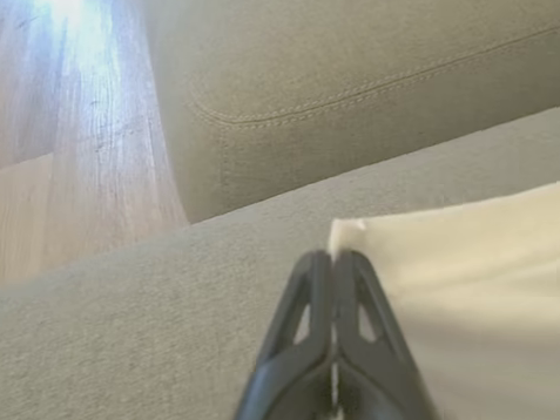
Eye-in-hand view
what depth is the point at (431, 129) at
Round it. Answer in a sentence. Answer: In camera coordinates, the point at (431, 129) has a depth of 0.44 m.
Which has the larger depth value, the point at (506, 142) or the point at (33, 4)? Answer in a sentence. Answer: Ranking the point at (506, 142) and the point at (33, 4) by depth, the farther comes out as the point at (33, 4).
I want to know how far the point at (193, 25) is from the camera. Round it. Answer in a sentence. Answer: The point at (193, 25) appears at a camera distance of 0.55 m.
